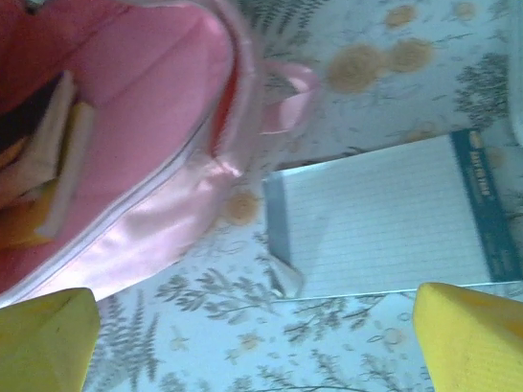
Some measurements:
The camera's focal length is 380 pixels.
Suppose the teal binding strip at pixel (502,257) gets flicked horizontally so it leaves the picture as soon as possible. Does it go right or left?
right

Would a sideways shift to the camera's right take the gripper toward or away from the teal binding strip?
toward

